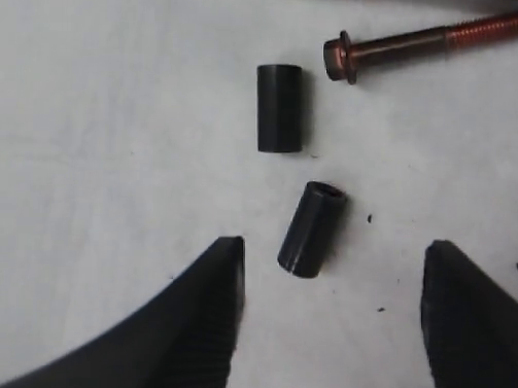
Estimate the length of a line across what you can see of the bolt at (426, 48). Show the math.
Physical span ≈ 6.6 cm
Endpoints: (324, 60), (506, 39)
Span in the image = sqrt((506 - 324)^2 + (60 - 39)^2) = 183 px
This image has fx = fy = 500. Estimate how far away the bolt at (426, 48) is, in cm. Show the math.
Distance = focal length * physical span / span in the image = 500 * 6.6 / 183 = 18.0 cm
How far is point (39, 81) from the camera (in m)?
0.24
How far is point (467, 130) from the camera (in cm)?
19.0
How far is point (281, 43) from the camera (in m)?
0.21
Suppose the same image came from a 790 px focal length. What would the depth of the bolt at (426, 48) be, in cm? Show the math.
Distance = focal length * physical span / span in the image = 790 * 6.6 / 183 = 28.5 cm
